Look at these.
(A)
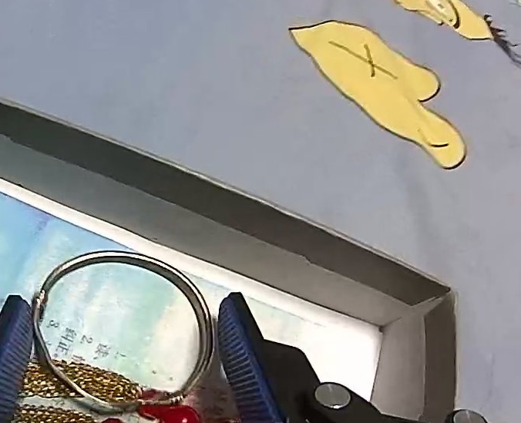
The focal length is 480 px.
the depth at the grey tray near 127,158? Its depth is about 11.4 centimetres.
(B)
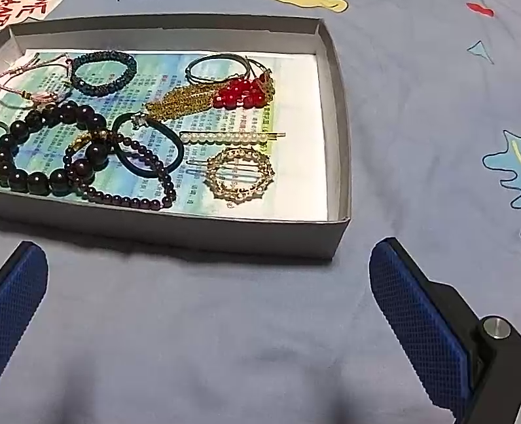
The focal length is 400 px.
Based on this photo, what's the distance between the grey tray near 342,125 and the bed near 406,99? It's about 9.6 centimetres.
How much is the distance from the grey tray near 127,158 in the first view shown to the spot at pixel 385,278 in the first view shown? About 7.7 centimetres.
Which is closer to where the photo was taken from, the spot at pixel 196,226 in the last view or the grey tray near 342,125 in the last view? The nearer one is the spot at pixel 196,226 in the last view.
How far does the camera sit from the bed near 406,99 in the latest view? It's 28.4 centimetres away.
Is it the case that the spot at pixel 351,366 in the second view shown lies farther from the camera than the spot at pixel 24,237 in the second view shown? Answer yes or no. no
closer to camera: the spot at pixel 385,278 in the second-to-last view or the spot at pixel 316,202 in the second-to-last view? The spot at pixel 385,278 in the second-to-last view is the nearer one.
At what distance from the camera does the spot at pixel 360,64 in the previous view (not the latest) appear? 22.1 centimetres or so.
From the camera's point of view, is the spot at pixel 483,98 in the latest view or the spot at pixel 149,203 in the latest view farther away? The spot at pixel 483,98 in the latest view, it's more distant.
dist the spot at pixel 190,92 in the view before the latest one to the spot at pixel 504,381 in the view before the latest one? Just about 16.9 centimetres.
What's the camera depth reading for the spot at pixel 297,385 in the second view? 16.7 centimetres, roughly.
